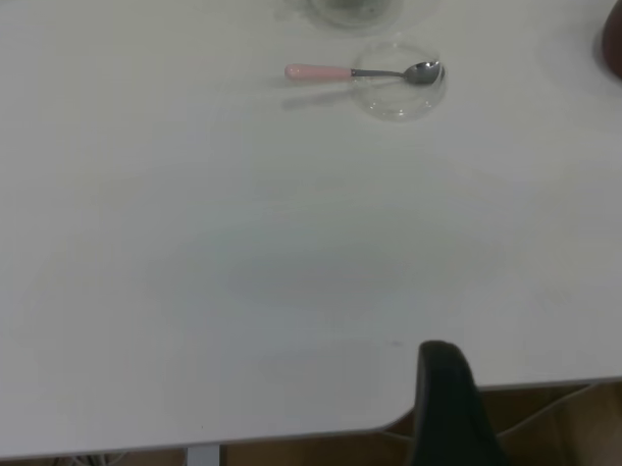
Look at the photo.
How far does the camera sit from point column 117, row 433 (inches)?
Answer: 17.7in
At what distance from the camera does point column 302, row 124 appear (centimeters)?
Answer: 55.6cm
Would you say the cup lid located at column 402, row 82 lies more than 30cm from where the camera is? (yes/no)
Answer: Yes
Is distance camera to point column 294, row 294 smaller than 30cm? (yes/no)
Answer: No
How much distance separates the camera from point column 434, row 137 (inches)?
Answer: 21.5in
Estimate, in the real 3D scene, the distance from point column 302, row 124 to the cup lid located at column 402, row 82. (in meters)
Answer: 0.100m
